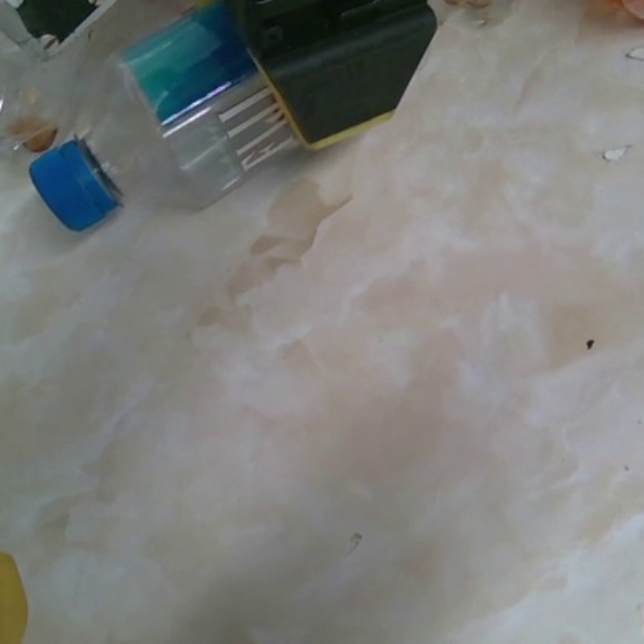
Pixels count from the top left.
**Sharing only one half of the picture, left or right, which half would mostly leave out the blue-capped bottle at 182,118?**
right

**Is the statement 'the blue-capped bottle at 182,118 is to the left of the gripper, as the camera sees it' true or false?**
true

